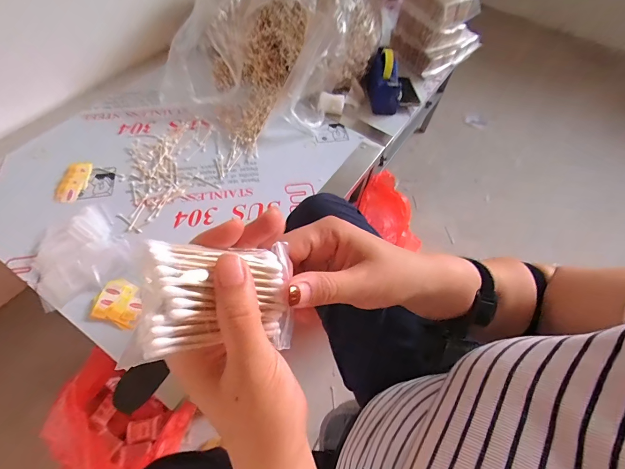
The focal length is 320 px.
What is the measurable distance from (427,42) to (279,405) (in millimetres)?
1343

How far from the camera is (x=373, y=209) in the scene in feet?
4.159

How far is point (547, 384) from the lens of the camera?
200 millimetres

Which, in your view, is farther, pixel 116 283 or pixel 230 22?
pixel 230 22

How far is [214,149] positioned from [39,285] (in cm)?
47.2

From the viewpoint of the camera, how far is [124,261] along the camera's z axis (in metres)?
0.666

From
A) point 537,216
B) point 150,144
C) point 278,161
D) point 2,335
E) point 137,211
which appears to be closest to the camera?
point 137,211

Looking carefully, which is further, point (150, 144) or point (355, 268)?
point (150, 144)

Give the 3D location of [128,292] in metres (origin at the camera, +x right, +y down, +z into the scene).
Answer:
(-0.356, 0.112, 0.629)

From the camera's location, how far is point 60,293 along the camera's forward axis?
0.615 meters

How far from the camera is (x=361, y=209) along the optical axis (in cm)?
126.2

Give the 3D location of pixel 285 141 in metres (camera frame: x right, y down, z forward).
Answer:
(-0.076, -0.257, 0.901)

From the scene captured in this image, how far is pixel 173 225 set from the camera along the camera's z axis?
0.723 metres

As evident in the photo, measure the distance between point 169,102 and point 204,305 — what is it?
2.957 feet

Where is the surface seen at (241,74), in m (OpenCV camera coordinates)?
(-0.211, -0.476, 0.967)

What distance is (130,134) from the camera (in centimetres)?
85.5

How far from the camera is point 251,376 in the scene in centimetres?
15.4

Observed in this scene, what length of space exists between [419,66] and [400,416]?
1.137m

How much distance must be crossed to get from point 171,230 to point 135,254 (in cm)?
8.8

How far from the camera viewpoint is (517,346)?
23.3 cm

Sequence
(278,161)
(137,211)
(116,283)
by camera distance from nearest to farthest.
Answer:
(116,283)
(137,211)
(278,161)

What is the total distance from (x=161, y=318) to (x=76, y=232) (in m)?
0.675

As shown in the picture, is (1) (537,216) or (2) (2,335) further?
(1) (537,216)
